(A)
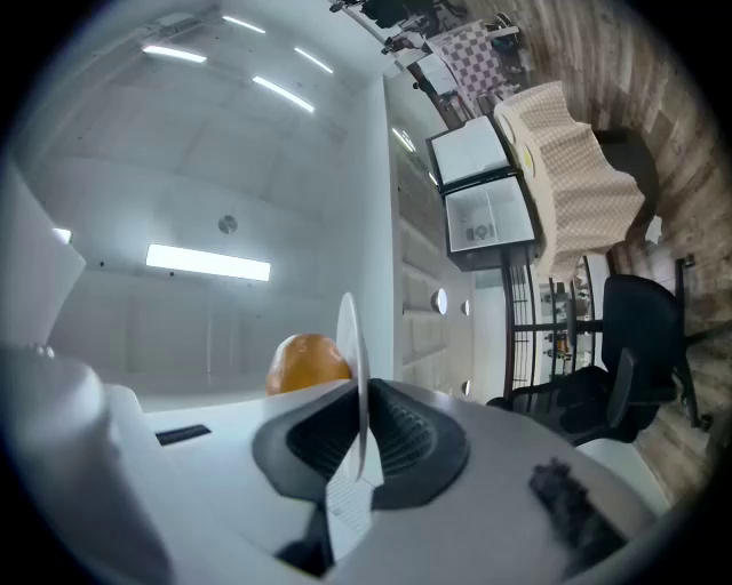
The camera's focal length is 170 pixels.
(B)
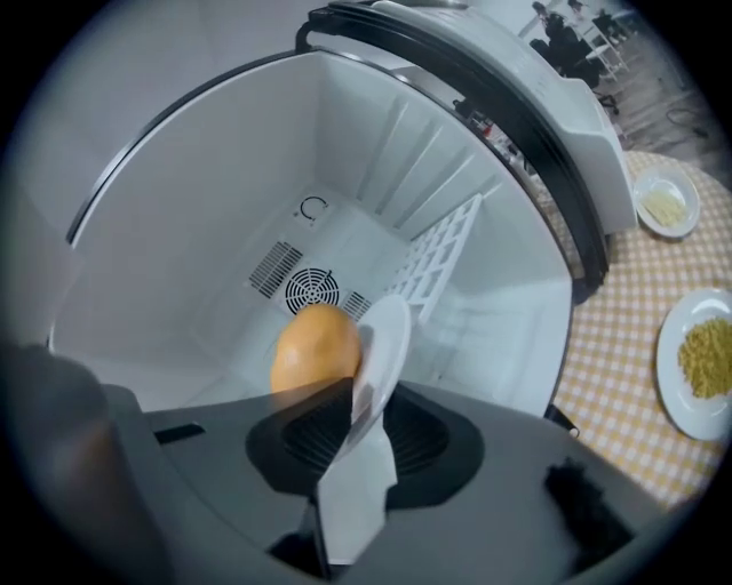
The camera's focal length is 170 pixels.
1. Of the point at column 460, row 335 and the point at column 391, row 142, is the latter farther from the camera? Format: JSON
{"answer": false}
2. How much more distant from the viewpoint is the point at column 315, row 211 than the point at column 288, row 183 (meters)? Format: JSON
{"answer_m": 0.06}
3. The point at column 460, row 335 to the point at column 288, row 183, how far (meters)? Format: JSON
{"answer_m": 0.39}
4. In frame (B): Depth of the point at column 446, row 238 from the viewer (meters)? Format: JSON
{"answer_m": 0.17}
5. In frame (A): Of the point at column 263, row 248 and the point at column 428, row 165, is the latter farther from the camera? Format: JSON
{"answer": true}
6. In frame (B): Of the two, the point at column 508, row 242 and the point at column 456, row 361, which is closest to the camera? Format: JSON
{"answer": "point at column 508, row 242"}
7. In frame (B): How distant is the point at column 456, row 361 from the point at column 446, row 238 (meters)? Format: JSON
{"answer_m": 0.21}
